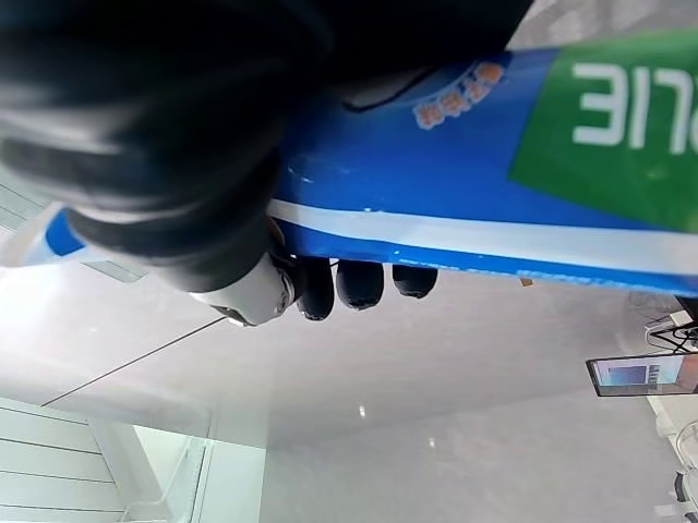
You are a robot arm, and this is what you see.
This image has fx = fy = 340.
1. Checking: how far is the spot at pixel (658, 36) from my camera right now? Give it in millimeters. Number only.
57
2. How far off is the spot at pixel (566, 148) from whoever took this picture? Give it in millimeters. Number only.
62
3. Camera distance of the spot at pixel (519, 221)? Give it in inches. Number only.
2.7
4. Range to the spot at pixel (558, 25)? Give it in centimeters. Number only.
36.1
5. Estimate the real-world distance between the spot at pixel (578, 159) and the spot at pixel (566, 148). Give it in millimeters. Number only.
3
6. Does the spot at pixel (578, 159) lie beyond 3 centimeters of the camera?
Yes.
